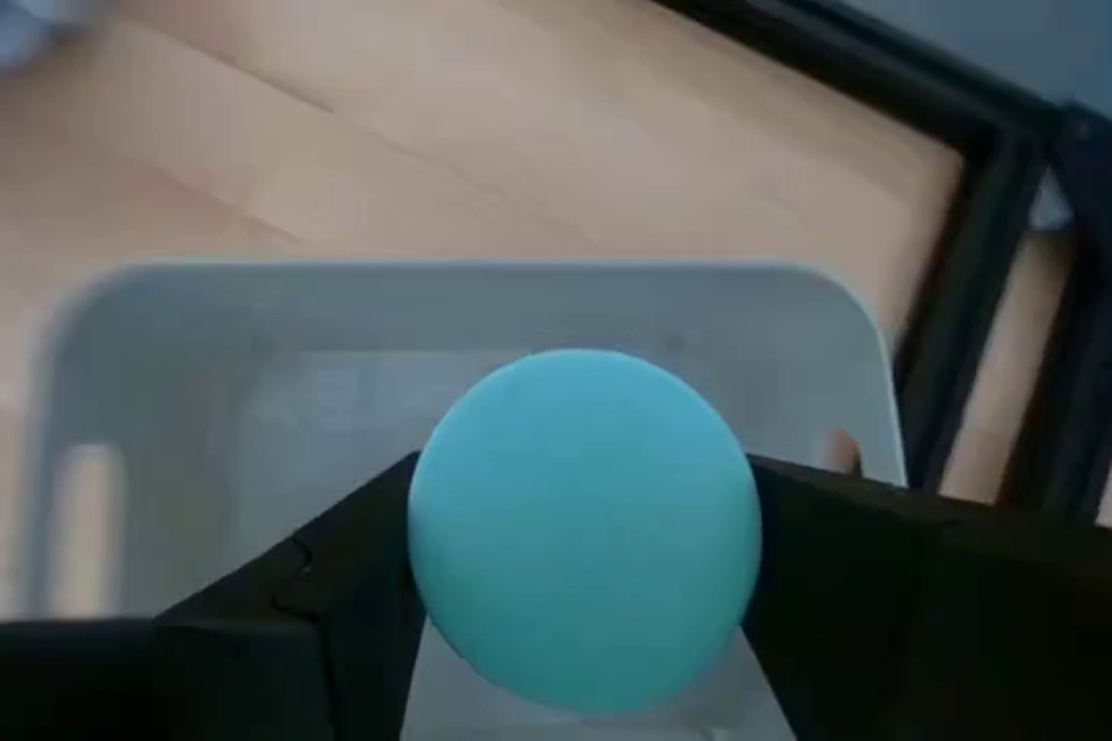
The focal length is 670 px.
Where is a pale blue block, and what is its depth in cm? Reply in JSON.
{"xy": [585, 517], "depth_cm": 8.3}
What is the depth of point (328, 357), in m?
0.226
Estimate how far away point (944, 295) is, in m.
0.239
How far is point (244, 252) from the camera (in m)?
0.231
